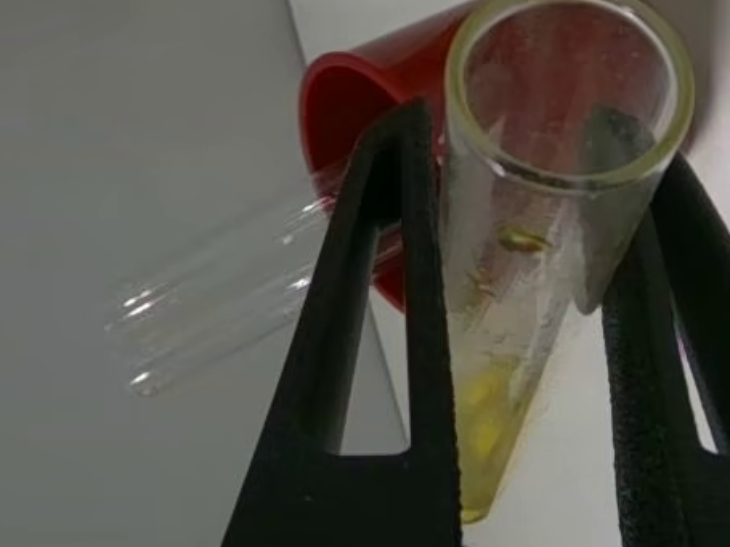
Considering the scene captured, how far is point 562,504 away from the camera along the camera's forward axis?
49.3 cm

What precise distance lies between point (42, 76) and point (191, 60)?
0.219 ft

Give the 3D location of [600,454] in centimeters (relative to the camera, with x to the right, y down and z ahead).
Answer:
(10.1, 7.6, 44.1)

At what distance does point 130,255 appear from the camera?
488mm

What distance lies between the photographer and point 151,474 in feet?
1.758

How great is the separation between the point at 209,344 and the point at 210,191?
8.0cm

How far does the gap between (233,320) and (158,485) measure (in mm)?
91

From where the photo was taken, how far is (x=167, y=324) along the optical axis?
1.679 ft

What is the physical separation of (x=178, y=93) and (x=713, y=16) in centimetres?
26.8

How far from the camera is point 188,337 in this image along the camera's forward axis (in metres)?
0.521

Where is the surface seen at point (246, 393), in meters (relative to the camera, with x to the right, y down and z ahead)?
(-0.060, 0.061, 0.552)

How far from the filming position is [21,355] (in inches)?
18.74

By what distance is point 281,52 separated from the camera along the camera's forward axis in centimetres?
49.3

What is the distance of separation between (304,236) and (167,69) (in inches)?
4.60

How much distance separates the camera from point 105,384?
50.4 cm

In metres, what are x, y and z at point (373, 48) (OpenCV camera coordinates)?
(0.003, -0.063, 0.283)

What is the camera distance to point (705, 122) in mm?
297
